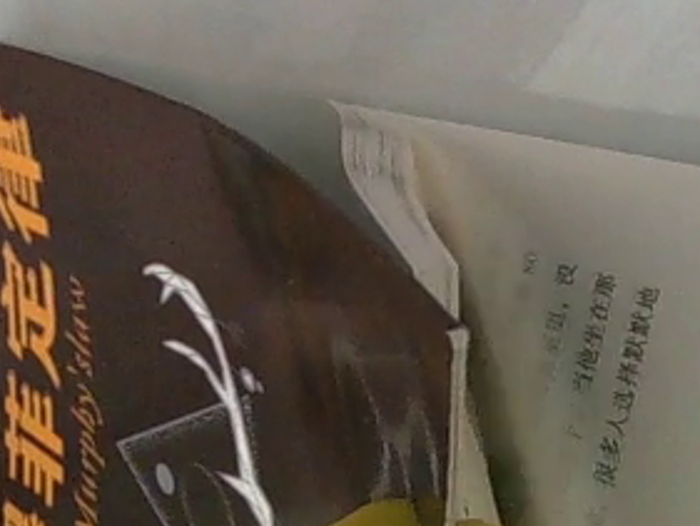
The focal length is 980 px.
Question: Taking 20 in as the threshold, is point [155, 165] beyond it from the camera? Write 1 for yes and 0 for no.
Answer: 0

Question: What's the straight distance from point [619, 145] over to point [155, 165]?
Answer: Roughly 3.2 in

Question: What's the camera's distance to point [477, 23]?
Answer: Roughly 7.1 in

Question: Determine whether point [646, 86] is positioned at a distance of less than 5 in from the camera. Write 1 for yes and 0 for no.
Answer: 0

Question: What is the distance between point [352, 370] and point [646, 86], measured point to point?
Answer: Roughly 2.9 in

Question: Estimate the depth separation of point [200, 48] relative to point [494, 48].
Answer: Roughly 1.4 in

Question: What's the z-distance of point [619, 145] from the camera?
Answer: Roughly 6.7 in

